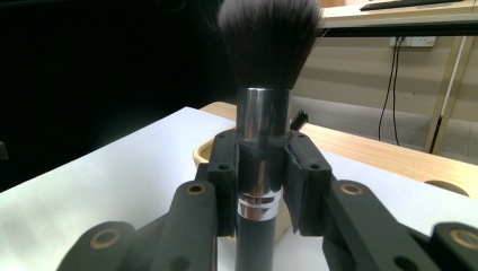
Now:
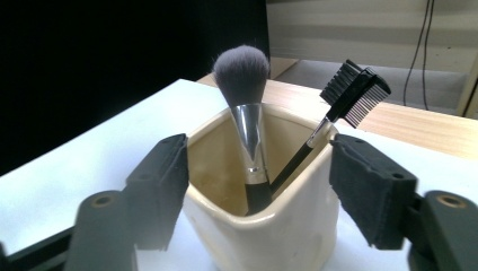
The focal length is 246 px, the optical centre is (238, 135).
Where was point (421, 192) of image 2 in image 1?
hidden
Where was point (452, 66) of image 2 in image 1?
[418, 108]
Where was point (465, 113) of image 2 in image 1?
[431, 150]
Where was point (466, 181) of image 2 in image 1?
[384, 183]
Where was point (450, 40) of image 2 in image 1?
[414, 87]
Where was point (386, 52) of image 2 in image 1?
[363, 94]
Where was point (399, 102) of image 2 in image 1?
[376, 137]
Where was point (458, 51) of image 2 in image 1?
[421, 96]
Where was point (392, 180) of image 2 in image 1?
on the gripper
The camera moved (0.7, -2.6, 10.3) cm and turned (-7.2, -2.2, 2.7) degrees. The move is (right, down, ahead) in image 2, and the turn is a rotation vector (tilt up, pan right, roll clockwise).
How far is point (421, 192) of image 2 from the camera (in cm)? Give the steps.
Match in image 1: hidden, so can't triangulate
Estimated depth ≈ 20.8 cm
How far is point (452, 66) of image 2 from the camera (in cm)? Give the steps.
Match in image 1: (418, 108)
Lens distortion: small
Without the rotation = (418, 108) rotated by (7.2, 2.2, -2.7) degrees = (435, 66)
Disparity in x = 435 - 452 = -17 px
Pixels from centre = 435 - 238 = 197 px
Depth = (focal length · move right - pixels from centre · move ahead) / disparity = (246 · 0.7 - 197 · 10.3) / (-17) = (172.2 - 2029.1) / (-17) = -1856.9 / (-17) = 109.2 cm
